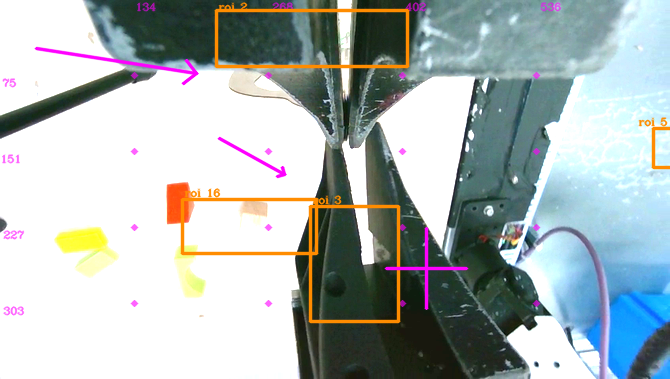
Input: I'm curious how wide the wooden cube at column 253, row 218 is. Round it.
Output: That'd be about 3 cm.
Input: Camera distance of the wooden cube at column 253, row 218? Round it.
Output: Roughly 40 cm from the viewpoint.
